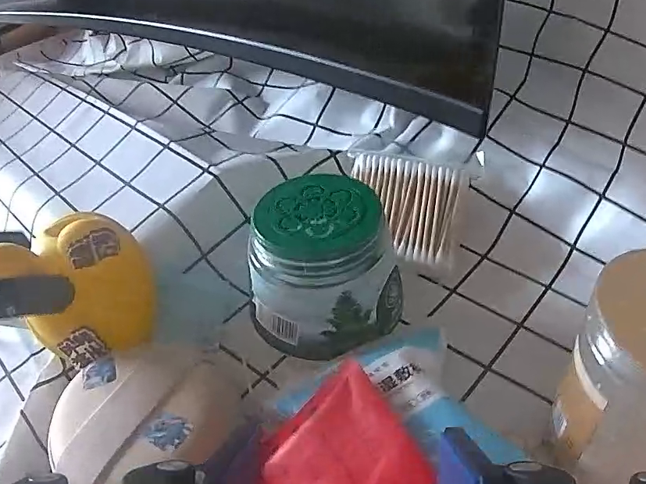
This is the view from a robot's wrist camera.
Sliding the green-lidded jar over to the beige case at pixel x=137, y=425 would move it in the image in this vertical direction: down.
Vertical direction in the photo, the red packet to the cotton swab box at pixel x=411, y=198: up.
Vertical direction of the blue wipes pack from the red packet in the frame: up
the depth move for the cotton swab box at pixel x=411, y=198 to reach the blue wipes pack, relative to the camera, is closer
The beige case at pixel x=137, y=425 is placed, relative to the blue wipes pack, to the left in this shot.
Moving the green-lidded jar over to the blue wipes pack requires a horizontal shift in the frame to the right.
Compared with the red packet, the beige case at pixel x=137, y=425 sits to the left in the photo.
